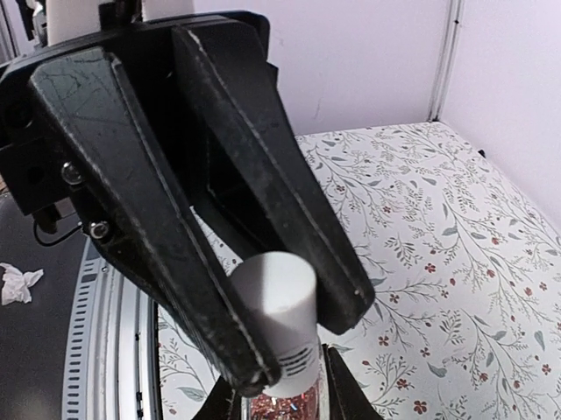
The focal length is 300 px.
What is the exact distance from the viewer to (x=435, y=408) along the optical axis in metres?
0.248

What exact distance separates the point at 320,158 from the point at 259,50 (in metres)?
0.528

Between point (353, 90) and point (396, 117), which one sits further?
point (396, 117)

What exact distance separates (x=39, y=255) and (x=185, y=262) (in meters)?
0.568

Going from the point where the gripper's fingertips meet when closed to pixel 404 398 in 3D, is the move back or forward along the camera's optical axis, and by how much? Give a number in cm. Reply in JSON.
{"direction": "forward", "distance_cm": 16.9}

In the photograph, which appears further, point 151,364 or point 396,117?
point 396,117

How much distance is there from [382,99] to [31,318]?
0.873 meters

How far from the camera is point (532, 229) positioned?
1.380ft

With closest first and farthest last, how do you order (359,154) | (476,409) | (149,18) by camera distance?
1. (149,18)
2. (476,409)
3. (359,154)

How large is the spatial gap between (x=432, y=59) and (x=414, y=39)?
0.086 meters

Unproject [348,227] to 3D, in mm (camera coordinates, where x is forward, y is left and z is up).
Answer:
(450, -103, -29)

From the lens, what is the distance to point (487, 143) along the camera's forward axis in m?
0.594

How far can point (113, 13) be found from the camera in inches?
2.75

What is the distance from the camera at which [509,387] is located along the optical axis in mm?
245

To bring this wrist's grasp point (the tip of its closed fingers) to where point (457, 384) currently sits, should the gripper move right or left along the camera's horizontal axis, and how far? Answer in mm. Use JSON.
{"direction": "right", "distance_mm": 202}

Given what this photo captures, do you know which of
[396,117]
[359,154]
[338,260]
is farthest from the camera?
[396,117]

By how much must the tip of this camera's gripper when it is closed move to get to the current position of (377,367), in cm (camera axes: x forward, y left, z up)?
(19.9, -10.7, -12.8)

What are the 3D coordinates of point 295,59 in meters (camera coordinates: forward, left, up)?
(0.592, -0.031, 0.321)

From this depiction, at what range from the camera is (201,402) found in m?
0.270

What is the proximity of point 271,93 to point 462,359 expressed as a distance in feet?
1.239

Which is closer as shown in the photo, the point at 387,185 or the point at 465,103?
the point at 387,185

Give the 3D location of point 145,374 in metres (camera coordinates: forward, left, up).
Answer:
(0.290, 0.161, -0.196)

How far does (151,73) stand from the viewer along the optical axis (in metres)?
0.069

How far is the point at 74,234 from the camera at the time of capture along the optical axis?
17.70 inches

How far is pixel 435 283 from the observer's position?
36.7 centimetres

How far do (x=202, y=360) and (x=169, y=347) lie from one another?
0.146ft

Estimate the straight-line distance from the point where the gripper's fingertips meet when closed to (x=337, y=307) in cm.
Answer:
5.7
